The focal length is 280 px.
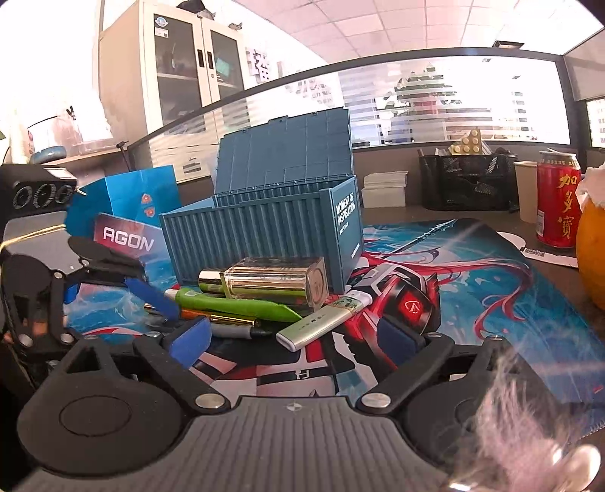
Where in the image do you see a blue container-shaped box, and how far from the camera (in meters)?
[287,235], 0.256 meters

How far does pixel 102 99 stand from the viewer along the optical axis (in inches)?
40.57

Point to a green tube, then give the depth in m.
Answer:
(242, 305), 0.224 m

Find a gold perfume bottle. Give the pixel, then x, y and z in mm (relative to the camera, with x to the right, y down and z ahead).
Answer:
(272,280), at (-15, 24, 233)

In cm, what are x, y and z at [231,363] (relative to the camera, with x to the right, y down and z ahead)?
(-4.2, 7.9, 18.5)

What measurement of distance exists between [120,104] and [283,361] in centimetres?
134.5

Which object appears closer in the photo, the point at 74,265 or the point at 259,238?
the point at 74,265

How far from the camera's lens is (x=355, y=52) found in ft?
12.17

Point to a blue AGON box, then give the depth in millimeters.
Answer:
(129, 235), 554 millimeters

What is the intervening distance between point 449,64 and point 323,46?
4.03 m

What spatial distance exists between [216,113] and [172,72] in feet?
2.00

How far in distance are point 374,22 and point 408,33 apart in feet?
2.28

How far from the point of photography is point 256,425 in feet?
0.16

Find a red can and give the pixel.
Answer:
(558, 201)

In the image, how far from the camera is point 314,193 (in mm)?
232

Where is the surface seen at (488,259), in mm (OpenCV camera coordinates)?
(214, 9, 252)

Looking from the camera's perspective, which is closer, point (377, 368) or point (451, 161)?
point (377, 368)

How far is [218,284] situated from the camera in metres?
0.27

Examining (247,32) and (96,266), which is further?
(247,32)

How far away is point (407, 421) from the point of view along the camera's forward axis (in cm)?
4.7

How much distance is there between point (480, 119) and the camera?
46.9 cm

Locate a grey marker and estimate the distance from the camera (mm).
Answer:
(242, 333), 208 mm

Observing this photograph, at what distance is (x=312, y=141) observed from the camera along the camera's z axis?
13.70 inches
